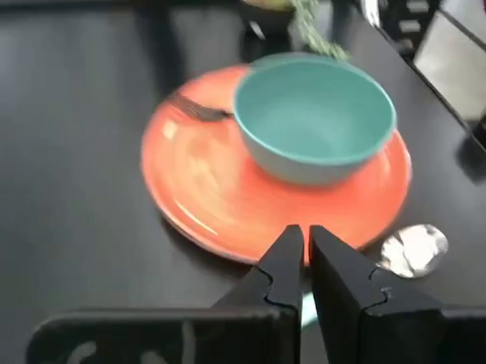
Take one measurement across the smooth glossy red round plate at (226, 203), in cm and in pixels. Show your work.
Actual size: about 23.3 cm
Edges: (143, 173), (399, 208)
Size in the image = sqrt((399 - 143)^2 + (208 - 173)^2) = 258 px
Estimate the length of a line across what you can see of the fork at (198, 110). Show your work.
Actual size: about 6.1 cm
Edges: (169, 99), (222, 119)
Size in the image = sqrt((222 - 169)^2 + (119 - 99)^2) = 57 px
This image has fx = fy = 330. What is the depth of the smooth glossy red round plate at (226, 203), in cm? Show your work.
Depth = focal length * actual size / size in the image = 330 * 23.3 / 258 = 29.8 cm
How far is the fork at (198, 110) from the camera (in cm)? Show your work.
Depth = focal length * actual size / size in the image = 330 * 6.1 / 57 = 35.3 cm
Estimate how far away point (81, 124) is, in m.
0.362
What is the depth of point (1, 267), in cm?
26.1
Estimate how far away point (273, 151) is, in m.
0.258
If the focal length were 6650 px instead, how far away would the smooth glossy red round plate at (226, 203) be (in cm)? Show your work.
Depth = focal length * actual size / size in the image = 6650 * 23.3 / 258 = 600.6 cm
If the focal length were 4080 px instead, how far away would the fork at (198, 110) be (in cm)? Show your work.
Depth = focal length * actual size / size in the image = 4080 * 6.1 / 57 = 436.6 cm
